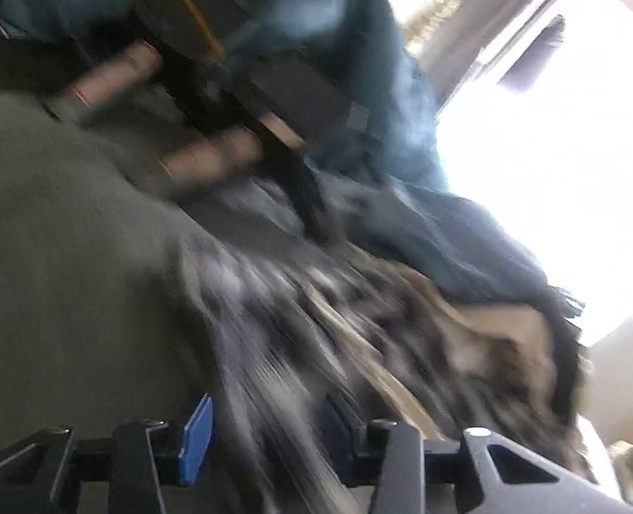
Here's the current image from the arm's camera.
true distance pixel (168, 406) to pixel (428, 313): 312 mm
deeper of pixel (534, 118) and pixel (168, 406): pixel (534, 118)
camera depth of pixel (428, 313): 422 mm
